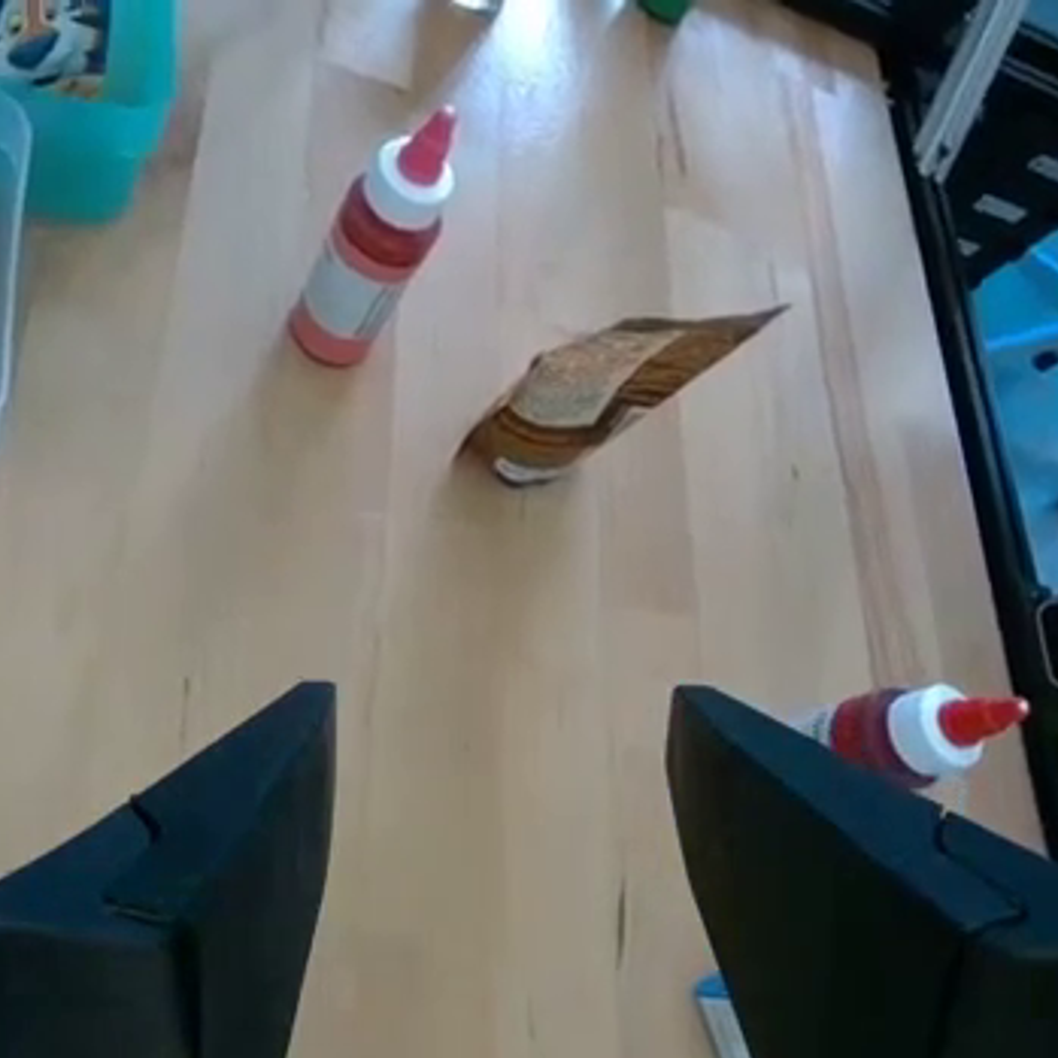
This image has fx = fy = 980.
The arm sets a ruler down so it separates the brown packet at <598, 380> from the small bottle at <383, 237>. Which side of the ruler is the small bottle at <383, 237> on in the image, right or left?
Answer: left
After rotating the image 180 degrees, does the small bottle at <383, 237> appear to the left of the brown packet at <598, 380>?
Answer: no
